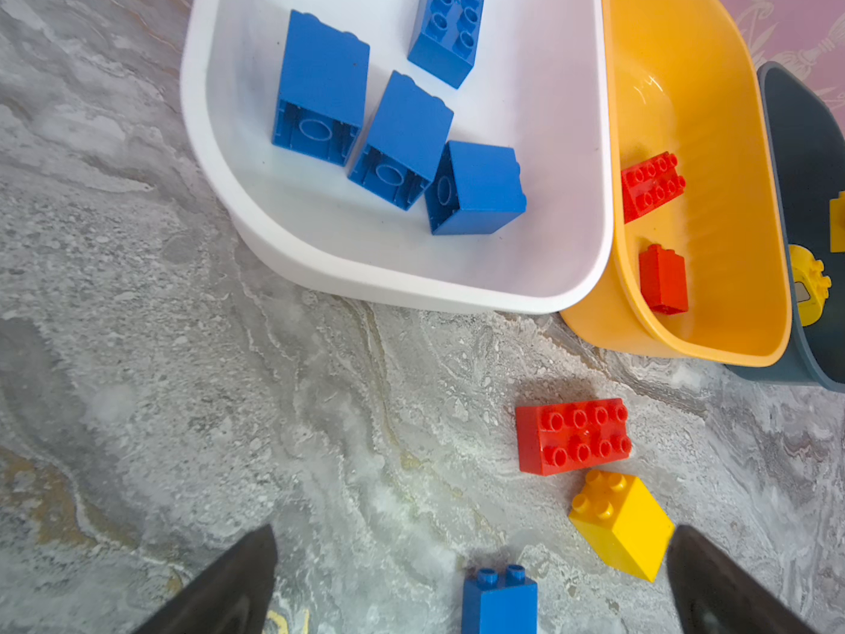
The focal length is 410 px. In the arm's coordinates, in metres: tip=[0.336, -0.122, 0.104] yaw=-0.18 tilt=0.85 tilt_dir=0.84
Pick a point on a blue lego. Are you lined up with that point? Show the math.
Blue lego: pixel (326, 56)
Spot straight below the gripper: (355, 491)
Error right in the image ≈ -0.031 m
Error up in the image ≈ 0.160 m
Image right, in the arm's axes = (cos(yaw), sin(yaw)) = (cos(-0.18), sin(-0.18)) = (0.984, -0.179)
Image up, in the arm's axes = (-sin(yaw), cos(yaw)) = (0.179, 0.984)
Move = error right · image right + error up · image up = -0.031 · (0.984, -0.179) + 0.160 · (0.179, 0.984) = (-0.002, 0.163) m
Goal = tip + move = (0.336, -0.122) + (-0.002, 0.163) = (0.334, 0.041) m
Length of the move = √((-0.002)² + 0.163²) = 0.163 m
Lined up (within 0.02 m)? 0.163 ≥ 0.02, so no
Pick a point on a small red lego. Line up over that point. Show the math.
Small red lego: pixel (570, 437)
Spot straight below the gripper: (355, 491)
Error right in the image ≈ 0.105 m
Error up in the image ≈ 0.018 m
Image right, in the arm's axes = (cos(yaw), sin(yaw)) = (cos(-0.18), sin(-0.18)) = (0.984, -0.179)
Image up, in the arm's axes = (-sin(yaw), cos(yaw)) = (0.179, 0.984)
Move = error right · image right + error up · image up = 0.105 · (0.984, -0.179) + 0.018 · (0.179, 0.984) = (0.107, -0.001) m
Goal = tip + move = (0.336, -0.122) + (0.107, -0.001) = (0.443, -0.123) m
Length of the move = √(0.107² + (-0.001)²) = 0.107 m
Already lined up (within 0.02 m)? 0.107 ≥ 0.02, so no
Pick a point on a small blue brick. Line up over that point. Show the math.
Small blue brick: pixel (498, 618)
Spot straight below the gripper: (355, 491)
Error right in the image ≈ 0.061 m
Error up in the image ≈ -0.052 m
Image right, in the arm's axes = (cos(yaw), sin(yaw)) = (cos(-0.18), sin(-0.18)) = (0.984, -0.179)
Image up, in the arm's axes = (-sin(yaw), cos(yaw)) = (0.179, 0.984)
Move = error right · image right + error up · image up = 0.061 · (0.984, -0.179) + (-0.052) · (0.179, 0.984) = (0.051, -0.062) m
Goal = tip + move = (0.336, -0.122) + (0.051, -0.062) = (0.387, -0.184) m
Length of the move = √(0.051² + (-0.062)²) = 0.080 m
Already lined up (within 0.02 m)? 0.080 ≥ 0.02, so no
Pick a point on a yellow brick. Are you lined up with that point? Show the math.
Yellow brick: pixel (618, 515)
Spot straight below the gripper: (355, 491)
Error right in the image ≈ 0.123 m
Error up in the image ≈ -0.016 m
Image right, in the arm's axes = (cos(yaw), sin(yaw)) = (cos(-0.18), sin(-0.18)) = (0.984, -0.179)
Image up, in the arm's axes = (-sin(yaw), cos(yaw)) = (0.179, 0.984)
Move = error right · image right + error up · image up = 0.123 · (0.984, -0.179) + (-0.016) · (0.179, 0.984) = (0.118, -0.038) m
Goal = tip + move = (0.336, -0.122) + (0.118, -0.038) = (0.454, -0.160) m
Length of the move = √(0.118² + (-0.038)²) = 0.124 m
Lined up (within 0.02 m)? 0.124 ≥ 0.02, so no
